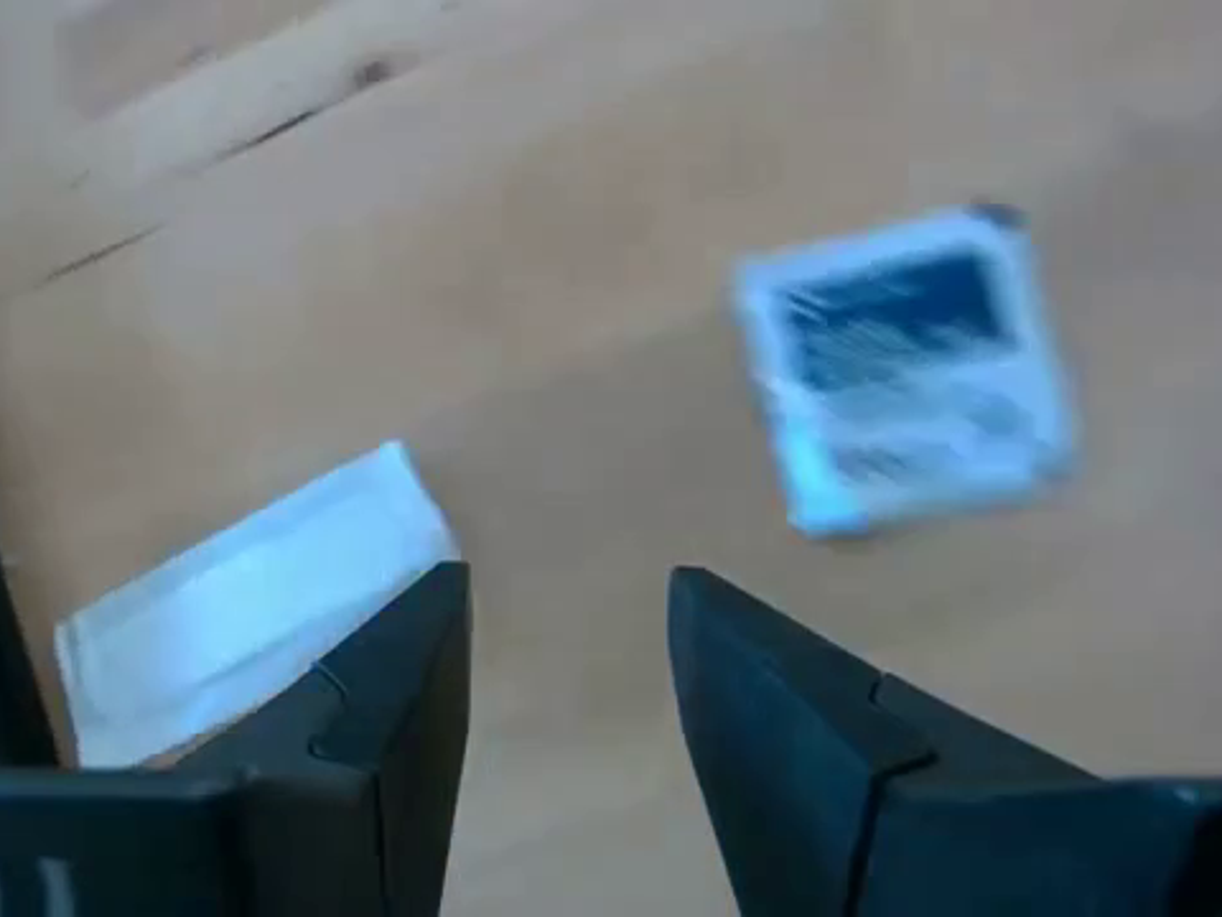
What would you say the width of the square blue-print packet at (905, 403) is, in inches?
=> 2.3
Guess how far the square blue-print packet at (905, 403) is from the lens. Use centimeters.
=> 17.0
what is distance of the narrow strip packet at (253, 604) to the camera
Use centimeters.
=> 19.5
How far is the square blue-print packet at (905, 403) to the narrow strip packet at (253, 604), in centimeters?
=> 15.2
